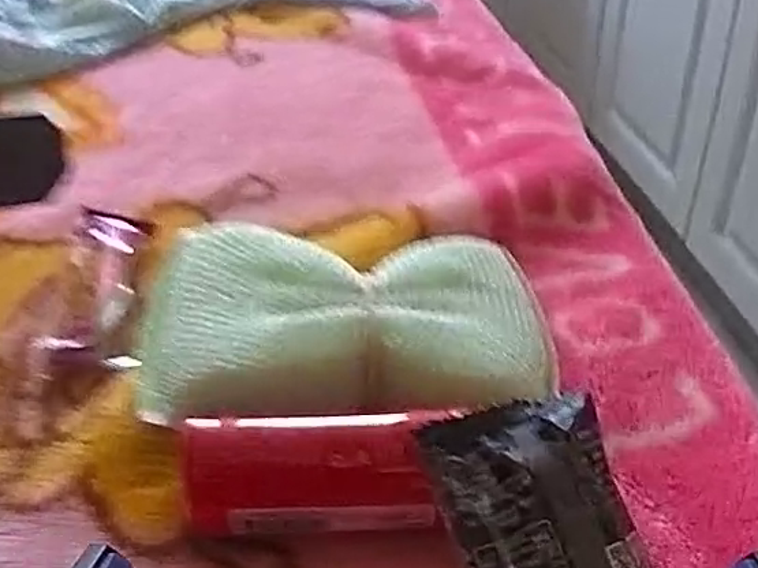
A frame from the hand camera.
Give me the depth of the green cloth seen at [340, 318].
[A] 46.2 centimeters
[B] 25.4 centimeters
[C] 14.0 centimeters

[B]

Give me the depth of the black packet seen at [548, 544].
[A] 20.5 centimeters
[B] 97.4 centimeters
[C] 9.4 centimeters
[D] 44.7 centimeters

[A]

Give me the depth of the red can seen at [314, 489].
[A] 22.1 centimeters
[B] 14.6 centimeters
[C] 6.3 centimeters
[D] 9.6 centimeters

[A]

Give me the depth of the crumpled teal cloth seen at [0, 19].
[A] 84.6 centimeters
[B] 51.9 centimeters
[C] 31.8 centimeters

[B]

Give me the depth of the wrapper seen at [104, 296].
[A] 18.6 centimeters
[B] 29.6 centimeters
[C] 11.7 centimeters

[B]

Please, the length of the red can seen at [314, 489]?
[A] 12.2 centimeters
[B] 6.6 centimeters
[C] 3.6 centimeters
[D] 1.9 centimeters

[B]

